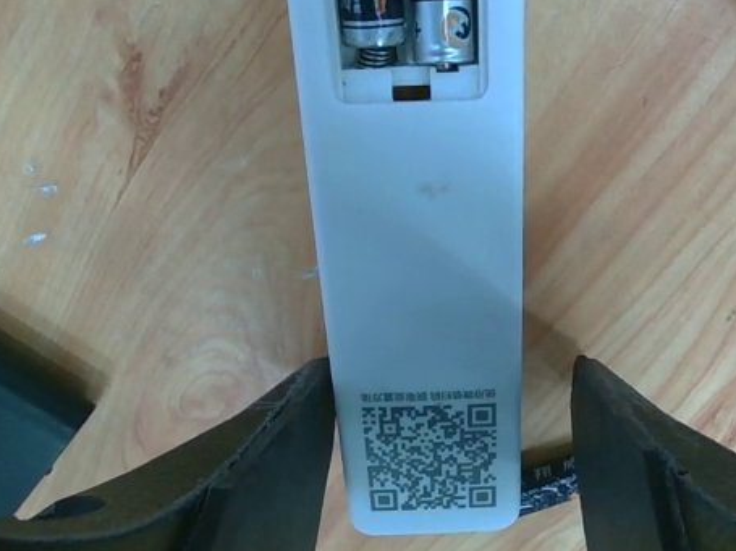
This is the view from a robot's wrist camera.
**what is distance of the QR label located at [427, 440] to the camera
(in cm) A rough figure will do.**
14

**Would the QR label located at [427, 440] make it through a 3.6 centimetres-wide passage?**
yes

